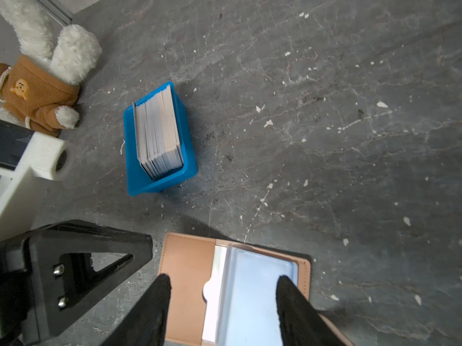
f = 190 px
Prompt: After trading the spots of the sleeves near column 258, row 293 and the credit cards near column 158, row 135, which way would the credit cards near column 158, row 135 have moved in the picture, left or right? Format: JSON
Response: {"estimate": "right"}

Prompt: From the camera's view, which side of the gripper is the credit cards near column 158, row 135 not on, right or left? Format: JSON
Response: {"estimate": "right"}

